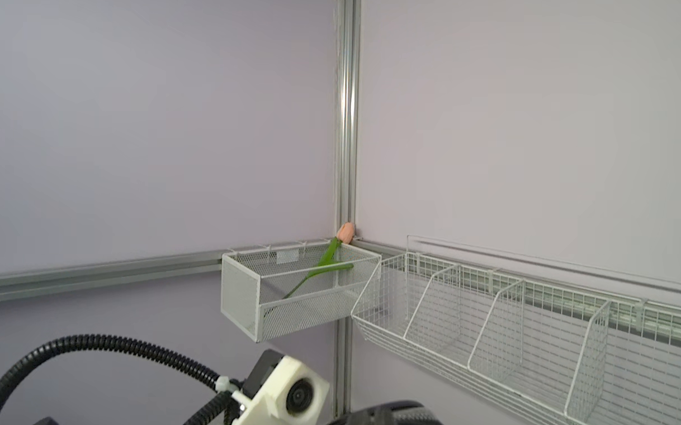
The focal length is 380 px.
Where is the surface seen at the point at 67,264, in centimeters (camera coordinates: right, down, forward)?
(-38.7, 7.1, 56.2)

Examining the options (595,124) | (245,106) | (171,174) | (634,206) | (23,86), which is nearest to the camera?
(634,206)

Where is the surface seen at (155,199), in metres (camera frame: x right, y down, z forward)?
(-0.296, -0.020, 0.629)

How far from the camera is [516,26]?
1.804ft

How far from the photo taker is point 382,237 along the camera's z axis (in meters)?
0.790

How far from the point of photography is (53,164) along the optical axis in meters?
0.547

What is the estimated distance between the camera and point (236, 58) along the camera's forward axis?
27.62 inches

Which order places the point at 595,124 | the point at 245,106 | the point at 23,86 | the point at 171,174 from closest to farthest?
the point at 595,124 < the point at 23,86 < the point at 171,174 < the point at 245,106

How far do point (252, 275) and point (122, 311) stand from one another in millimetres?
206

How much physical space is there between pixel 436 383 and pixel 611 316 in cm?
34.7

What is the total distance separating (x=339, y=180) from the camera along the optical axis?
2.825ft

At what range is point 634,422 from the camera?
0.450 meters

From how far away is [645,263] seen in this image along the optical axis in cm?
42.9

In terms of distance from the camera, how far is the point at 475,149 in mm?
610

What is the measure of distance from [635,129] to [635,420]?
1.127ft

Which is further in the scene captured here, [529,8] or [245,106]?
[245,106]

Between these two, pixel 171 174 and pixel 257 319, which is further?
pixel 171 174

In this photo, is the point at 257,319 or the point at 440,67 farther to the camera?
the point at 440,67

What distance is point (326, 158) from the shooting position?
2.776 ft

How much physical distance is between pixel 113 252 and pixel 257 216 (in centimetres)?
24.3

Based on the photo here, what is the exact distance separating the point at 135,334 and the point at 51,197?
22.4 centimetres

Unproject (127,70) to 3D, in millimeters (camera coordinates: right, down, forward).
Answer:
(-319, -199, 596)

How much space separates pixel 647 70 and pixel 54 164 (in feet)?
2.530
